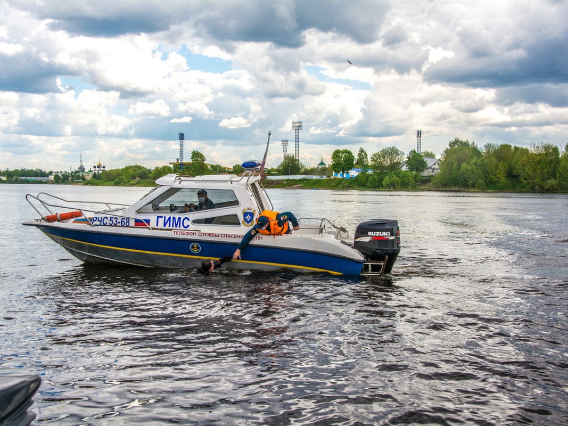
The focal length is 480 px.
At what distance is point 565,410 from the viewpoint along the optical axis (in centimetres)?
539

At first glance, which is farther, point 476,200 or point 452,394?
point 476,200

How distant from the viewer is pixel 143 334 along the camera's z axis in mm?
7777

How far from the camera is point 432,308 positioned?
966 cm

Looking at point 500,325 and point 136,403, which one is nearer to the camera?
point 136,403

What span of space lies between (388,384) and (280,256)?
236 inches

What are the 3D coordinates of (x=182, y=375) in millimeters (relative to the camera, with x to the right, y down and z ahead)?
(-1329, 2118, 6204)

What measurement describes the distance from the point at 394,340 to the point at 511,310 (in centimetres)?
335

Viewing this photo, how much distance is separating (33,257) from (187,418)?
13498 mm

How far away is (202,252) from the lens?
40.1 feet

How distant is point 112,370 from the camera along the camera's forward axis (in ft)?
20.7

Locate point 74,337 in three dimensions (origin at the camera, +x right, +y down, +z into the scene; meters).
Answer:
(-3.37, 2.00, 7.62)

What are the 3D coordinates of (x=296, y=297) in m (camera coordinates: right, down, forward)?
(0.26, 1.82, 10.28)

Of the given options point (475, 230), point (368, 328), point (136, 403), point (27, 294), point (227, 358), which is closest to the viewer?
point (136, 403)

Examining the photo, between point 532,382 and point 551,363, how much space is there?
2.87 feet

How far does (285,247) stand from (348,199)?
57.6 m

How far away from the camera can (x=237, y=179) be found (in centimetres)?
1290

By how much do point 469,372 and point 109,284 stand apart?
8.48 metres

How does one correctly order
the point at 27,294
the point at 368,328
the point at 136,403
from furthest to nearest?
1. the point at 27,294
2. the point at 368,328
3. the point at 136,403

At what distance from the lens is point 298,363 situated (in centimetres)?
666

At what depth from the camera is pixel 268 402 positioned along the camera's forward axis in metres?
5.51

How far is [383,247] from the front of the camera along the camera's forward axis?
11.6 m

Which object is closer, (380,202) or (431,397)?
(431,397)
